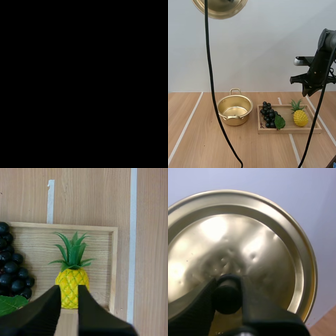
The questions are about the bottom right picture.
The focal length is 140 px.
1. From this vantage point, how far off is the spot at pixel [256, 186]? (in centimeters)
Roughly 35.2 centimeters.
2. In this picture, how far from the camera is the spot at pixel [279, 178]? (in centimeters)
Roughly 37.0 centimeters.
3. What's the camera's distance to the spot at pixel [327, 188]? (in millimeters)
Roughly 429 millimeters.
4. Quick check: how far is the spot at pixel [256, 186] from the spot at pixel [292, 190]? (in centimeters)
Roughly 11.1 centimeters.
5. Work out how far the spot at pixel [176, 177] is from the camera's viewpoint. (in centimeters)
Roughly 28.8 centimeters.
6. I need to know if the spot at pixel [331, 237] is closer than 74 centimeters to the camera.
Yes.
